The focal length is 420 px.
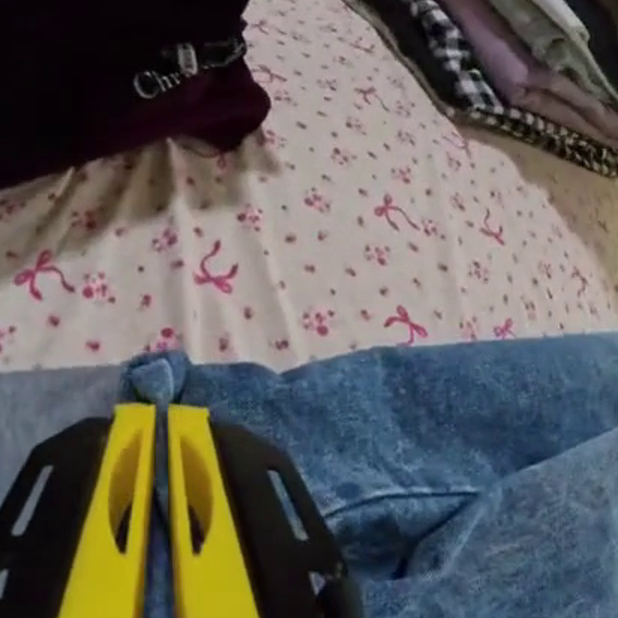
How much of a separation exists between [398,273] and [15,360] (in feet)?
0.82

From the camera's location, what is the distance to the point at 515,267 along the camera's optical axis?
370 mm

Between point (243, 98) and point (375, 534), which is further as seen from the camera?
point (243, 98)

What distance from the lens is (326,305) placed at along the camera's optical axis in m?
0.27

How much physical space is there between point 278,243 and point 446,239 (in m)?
0.15

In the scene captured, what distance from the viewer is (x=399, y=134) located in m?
0.38

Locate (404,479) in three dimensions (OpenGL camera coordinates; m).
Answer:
(0.054, -0.085, -0.213)

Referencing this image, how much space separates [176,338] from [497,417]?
0.20 metres

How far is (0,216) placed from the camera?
210 mm

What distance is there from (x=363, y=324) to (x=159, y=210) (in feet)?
0.47

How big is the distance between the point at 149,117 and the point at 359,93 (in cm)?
21.9

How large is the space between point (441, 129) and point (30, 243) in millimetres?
384

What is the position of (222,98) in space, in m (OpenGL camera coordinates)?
(-0.048, 0.144, -0.272)

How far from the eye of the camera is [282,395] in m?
0.21

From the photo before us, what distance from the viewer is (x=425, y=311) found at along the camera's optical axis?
0.30 m

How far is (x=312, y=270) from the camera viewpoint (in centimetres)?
27.6

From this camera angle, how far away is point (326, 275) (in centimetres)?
27.9

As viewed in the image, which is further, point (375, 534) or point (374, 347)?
point (374, 347)

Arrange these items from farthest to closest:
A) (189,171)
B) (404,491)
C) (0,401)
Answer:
(189,171)
(404,491)
(0,401)

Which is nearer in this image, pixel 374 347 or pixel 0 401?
pixel 0 401

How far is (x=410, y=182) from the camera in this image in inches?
14.00

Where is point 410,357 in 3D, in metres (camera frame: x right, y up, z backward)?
(0.059, -0.026, -0.249)

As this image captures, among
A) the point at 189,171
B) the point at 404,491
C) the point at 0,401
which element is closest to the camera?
the point at 0,401
